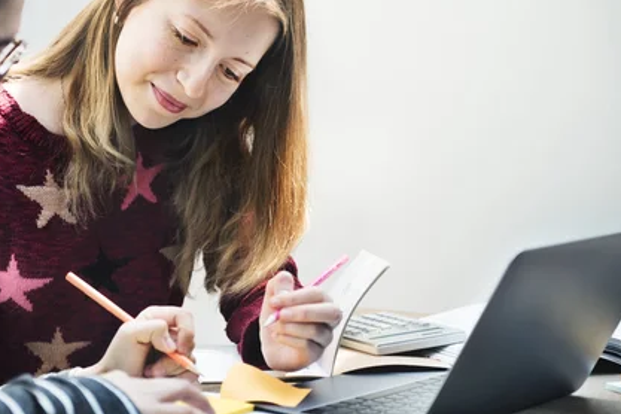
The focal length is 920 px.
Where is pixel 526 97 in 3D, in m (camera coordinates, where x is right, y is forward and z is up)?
(0.45, 1.94, 0.23)

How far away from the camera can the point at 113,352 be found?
87cm

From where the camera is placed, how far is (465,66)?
1.95 metres

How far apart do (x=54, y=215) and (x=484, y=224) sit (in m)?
1.07

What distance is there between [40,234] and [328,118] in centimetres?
95

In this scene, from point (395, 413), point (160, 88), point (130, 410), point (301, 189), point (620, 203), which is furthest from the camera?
point (620, 203)

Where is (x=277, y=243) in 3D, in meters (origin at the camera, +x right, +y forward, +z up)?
(-0.05, 1.29, -0.05)

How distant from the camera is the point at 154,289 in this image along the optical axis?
128cm

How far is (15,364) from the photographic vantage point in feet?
3.87

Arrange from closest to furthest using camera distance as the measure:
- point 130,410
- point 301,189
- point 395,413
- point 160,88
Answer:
point 130,410, point 395,413, point 160,88, point 301,189

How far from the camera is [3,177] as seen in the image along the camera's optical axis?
1.13m

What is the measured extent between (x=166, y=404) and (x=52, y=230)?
1.79 feet

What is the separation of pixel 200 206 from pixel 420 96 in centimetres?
81

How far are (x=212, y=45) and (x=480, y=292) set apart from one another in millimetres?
1114

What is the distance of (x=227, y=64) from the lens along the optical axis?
111 centimetres

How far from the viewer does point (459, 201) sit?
1993mm

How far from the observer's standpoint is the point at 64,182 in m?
1.18

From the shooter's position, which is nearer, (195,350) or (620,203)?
(195,350)

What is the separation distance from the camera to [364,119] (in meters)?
1.99

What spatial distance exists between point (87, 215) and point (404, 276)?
0.97m

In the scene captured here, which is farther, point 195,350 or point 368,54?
point 368,54

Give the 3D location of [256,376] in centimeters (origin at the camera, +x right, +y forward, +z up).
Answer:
(-5, 93, -17)

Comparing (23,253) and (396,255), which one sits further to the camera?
(396,255)
